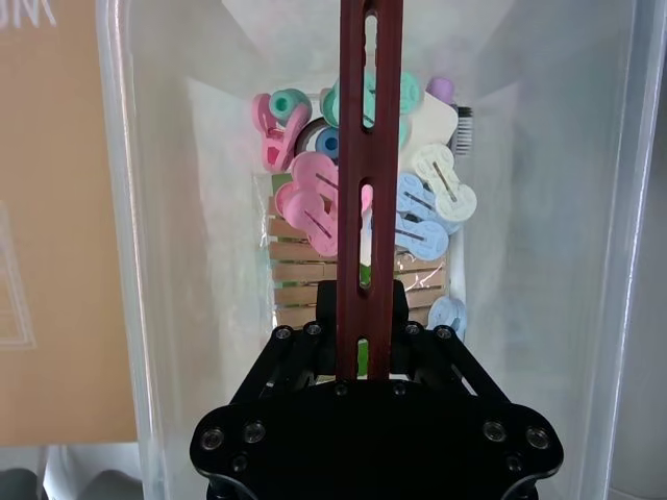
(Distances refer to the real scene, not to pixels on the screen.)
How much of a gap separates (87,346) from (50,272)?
0.307 ft

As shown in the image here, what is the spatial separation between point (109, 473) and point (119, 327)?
8.93 inches

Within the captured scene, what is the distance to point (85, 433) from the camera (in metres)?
0.495

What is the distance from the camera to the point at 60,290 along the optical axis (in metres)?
0.455

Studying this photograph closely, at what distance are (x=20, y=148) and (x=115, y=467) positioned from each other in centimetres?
51.0

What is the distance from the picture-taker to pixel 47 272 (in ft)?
1.480

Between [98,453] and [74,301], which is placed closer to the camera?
[74,301]

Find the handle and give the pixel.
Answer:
[370, 125]

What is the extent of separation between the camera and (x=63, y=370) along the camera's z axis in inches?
18.80

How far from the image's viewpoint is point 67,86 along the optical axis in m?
0.407

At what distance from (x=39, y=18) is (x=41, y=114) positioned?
0.089 metres

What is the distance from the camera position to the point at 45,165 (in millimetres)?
425

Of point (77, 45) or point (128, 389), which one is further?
point (128, 389)

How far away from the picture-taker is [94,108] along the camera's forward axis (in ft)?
1.352

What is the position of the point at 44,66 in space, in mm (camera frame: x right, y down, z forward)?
(-285, -184, 403)

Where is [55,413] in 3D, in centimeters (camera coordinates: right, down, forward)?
(-33.3, 19.7, 49.0)

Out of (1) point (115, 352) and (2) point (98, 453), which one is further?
(2) point (98, 453)

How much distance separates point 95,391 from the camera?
0.483 metres
